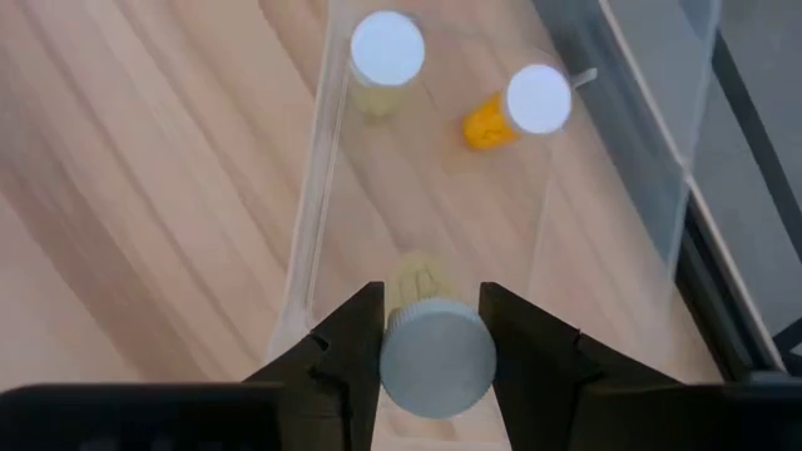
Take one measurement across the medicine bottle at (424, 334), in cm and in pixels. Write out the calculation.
Actual span ≈ 2.3 cm
Edges: (386, 331), (493, 341)
Apparent span = √((493 − 386)² + (341 − 331)²) = 107 px
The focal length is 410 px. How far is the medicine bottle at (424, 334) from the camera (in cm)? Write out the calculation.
Distance = focal length × actual span ÷ apparent span = 410 × 2.3 ÷ 107 = 8.8 cm
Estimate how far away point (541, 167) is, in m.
0.229
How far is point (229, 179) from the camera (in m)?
0.202
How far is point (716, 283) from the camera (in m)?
0.226
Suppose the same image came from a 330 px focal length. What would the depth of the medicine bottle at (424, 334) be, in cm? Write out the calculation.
Distance = focal length × actual span ÷ apparent span = 330 × 2.3 ÷ 107 = 7.1 cm
